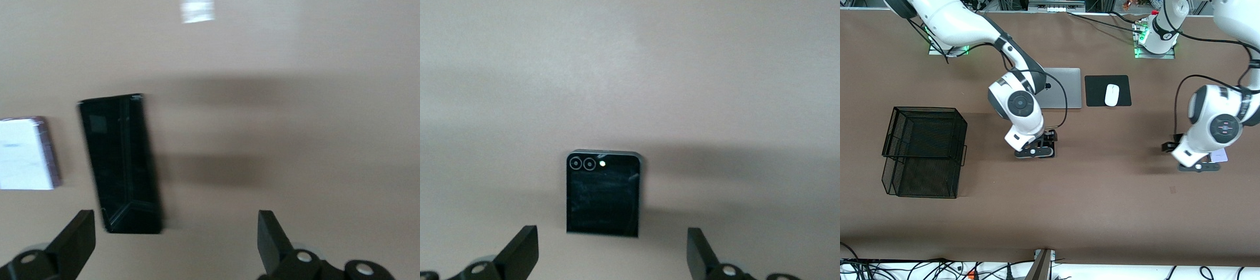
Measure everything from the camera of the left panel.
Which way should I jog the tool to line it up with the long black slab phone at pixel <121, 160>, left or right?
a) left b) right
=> a) left
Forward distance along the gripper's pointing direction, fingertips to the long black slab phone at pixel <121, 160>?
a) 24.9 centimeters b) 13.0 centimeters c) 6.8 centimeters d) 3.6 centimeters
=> b) 13.0 centimeters
